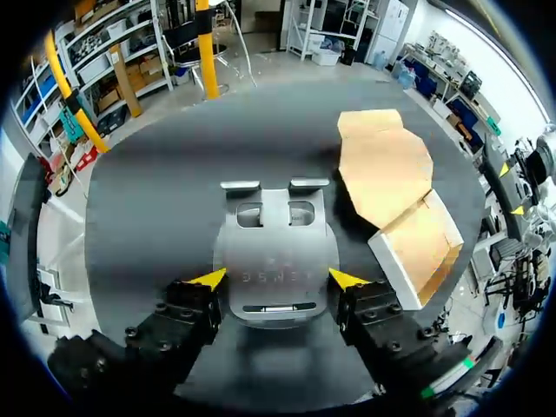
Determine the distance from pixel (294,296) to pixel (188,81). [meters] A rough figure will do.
2.64

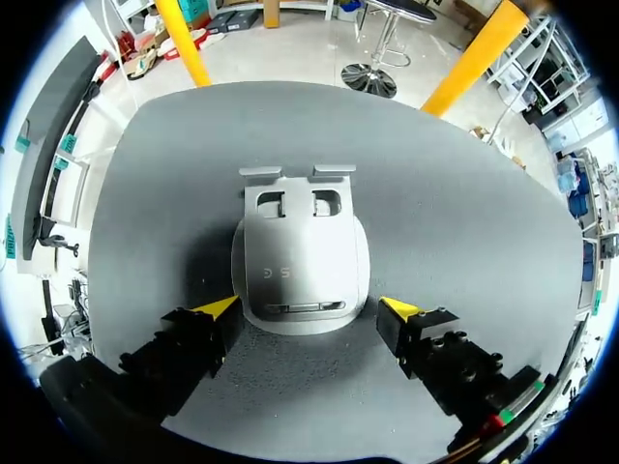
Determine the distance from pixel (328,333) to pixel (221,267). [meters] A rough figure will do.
0.08

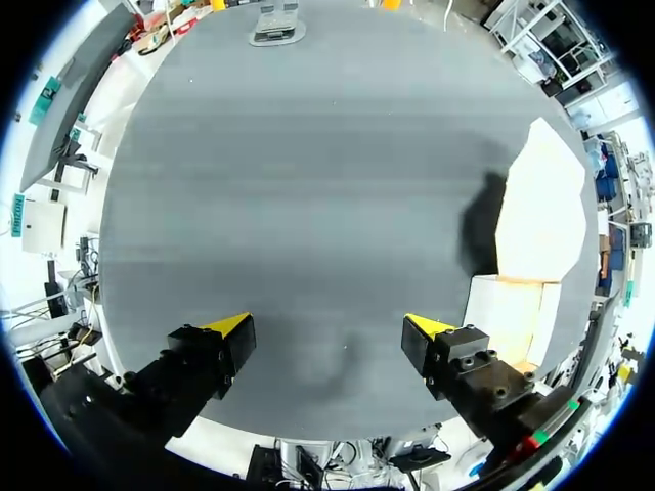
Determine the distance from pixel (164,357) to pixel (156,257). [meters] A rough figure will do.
0.19

